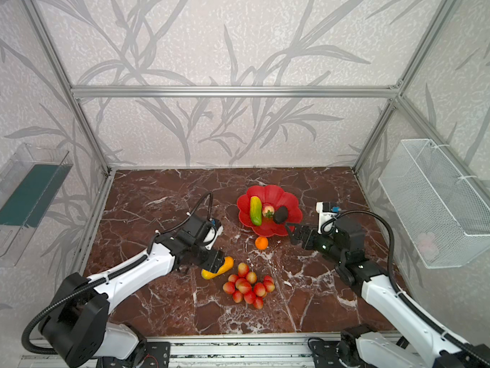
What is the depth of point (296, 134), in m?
1.150
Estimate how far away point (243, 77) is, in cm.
95.1
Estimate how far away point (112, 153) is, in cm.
121.2
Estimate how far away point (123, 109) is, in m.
1.036
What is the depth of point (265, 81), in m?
0.964
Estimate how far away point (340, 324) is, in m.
0.819
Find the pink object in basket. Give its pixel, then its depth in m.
(426, 244), 0.749 m
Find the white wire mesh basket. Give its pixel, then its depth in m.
(446, 220), 0.645 m
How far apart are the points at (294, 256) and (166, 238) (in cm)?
53.3
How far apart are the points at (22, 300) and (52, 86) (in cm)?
67.7
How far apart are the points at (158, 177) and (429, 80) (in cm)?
106.6
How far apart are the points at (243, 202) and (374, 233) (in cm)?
52.5
